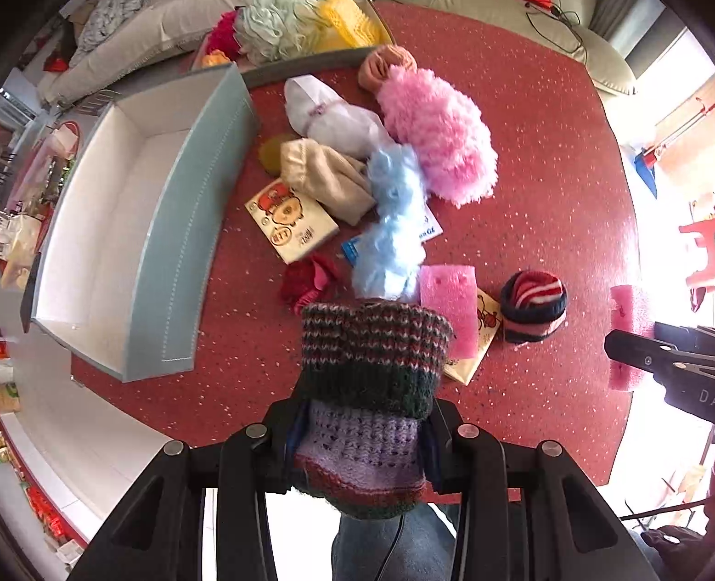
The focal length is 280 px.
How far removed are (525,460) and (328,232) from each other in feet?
0.631

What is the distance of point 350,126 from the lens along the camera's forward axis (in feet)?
0.641

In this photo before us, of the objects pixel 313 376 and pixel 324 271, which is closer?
pixel 313 376

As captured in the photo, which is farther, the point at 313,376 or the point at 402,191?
the point at 402,191

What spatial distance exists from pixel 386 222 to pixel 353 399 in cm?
14.6

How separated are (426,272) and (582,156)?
1.010ft

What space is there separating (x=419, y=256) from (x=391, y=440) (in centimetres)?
14.3

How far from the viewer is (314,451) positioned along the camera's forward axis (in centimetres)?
7.0

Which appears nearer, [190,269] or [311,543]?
[190,269]

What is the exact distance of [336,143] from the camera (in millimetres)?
201

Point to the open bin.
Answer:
[130, 229]

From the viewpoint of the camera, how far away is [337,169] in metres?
0.200

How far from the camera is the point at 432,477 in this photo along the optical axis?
65 mm

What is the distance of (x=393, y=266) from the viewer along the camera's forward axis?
184mm

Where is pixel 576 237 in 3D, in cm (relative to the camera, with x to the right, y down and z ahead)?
(23.8, -6.2, 23.8)

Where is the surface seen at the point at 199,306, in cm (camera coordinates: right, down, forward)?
(-14.3, 1.3, 22.7)

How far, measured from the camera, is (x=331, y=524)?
0.675 metres

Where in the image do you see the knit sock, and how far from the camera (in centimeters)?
(373, 358), 7.9 centimeters

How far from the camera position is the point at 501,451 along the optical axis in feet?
0.203
